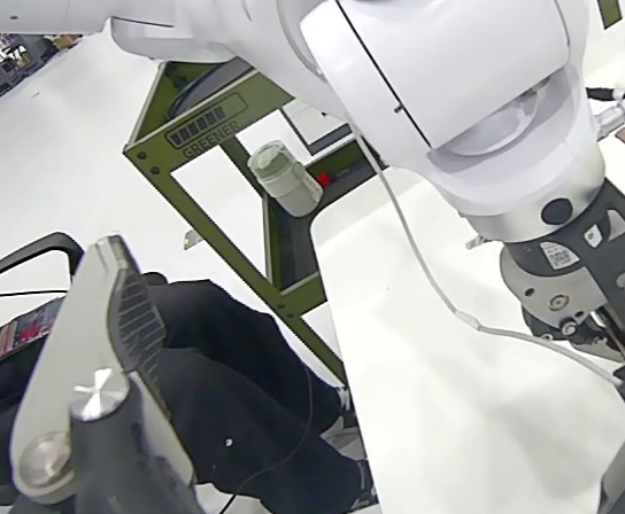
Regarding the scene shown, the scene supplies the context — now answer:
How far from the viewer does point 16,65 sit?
4.94 metres

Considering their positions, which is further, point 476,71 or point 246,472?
point 246,472

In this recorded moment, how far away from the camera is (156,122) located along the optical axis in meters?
0.82

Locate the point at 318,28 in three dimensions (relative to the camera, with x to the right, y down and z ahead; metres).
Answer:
(0.000, -0.084, 0.201)

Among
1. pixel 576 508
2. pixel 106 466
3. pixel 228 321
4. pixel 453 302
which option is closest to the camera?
pixel 106 466

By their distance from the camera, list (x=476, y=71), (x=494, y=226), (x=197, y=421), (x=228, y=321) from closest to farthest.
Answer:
(x=476, y=71), (x=494, y=226), (x=197, y=421), (x=228, y=321)

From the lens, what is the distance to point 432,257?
0.58m

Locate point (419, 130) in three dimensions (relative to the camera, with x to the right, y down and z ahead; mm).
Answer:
(38, -48, 209)

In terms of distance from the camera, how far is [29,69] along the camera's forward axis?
498.4 centimetres

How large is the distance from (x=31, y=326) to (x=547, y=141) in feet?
3.04

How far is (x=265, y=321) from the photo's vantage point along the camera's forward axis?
3.221 ft

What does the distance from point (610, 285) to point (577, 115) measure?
75 mm

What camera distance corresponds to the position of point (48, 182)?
3.39 m

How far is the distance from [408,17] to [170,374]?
27.65 inches

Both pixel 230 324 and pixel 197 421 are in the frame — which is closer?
pixel 197 421

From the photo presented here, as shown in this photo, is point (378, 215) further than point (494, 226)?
Yes

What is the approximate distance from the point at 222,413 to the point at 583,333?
2.024 ft

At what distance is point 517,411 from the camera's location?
417mm

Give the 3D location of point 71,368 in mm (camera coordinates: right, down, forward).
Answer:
(-38, 18, 98)

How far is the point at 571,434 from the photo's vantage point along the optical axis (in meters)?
0.38

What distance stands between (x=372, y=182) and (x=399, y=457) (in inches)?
14.99

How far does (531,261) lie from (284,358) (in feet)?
2.45

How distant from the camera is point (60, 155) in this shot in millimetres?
3635
